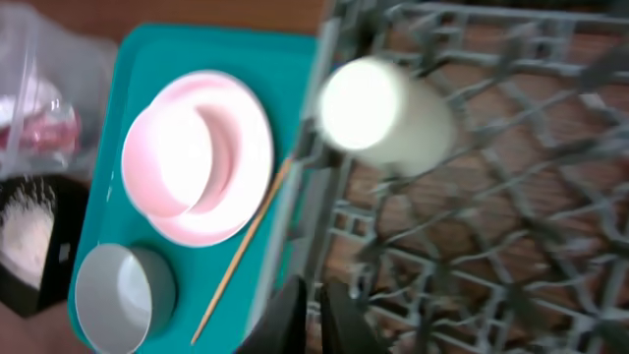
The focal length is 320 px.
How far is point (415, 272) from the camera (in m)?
0.27
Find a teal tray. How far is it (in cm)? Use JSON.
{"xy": [167, 50], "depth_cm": 39.4}
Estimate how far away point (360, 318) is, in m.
0.07
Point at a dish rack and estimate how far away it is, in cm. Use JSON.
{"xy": [475, 249], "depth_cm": 25.3}
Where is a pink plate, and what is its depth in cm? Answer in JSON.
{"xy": [208, 89], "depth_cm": 34.8}
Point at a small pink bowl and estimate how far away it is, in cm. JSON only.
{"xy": [175, 155], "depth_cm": 37.2}
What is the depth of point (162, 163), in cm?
37.4
